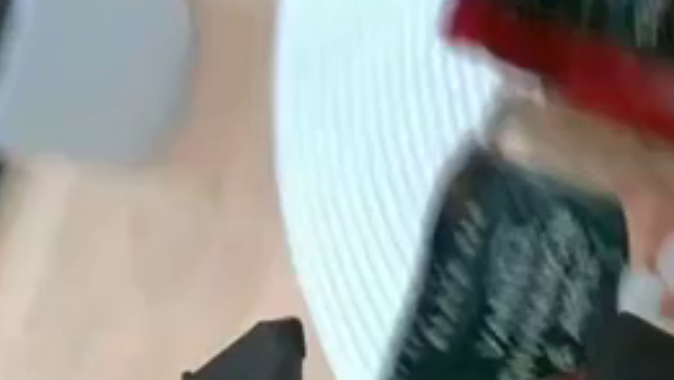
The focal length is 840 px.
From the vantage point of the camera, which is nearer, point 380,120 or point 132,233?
point 380,120

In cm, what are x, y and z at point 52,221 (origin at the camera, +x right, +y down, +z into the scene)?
(-14.1, 1.5, 41.9)

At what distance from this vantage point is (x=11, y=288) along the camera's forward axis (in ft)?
1.461

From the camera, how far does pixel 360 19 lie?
27.8 cm

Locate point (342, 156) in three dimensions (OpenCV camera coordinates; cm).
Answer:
(0.2, -1.1, 28.1)

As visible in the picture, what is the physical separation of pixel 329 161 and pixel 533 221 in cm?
14.9

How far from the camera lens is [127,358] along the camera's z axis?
36.5cm

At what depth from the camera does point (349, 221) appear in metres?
0.277

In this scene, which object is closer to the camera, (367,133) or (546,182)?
(546,182)

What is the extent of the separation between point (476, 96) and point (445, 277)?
4.28 inches

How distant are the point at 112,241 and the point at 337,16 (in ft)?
0.527

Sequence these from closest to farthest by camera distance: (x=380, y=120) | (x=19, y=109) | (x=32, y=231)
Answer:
(x=380, y=120)
(x=19, y=109)
(x=32, y=231)

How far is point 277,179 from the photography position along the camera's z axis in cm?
30.5

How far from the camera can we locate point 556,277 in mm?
142

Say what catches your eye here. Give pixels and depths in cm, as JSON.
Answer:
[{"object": "beige sachet", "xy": [520, 337], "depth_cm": 14.4}]

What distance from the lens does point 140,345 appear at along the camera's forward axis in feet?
1.178

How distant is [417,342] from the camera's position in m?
0.148
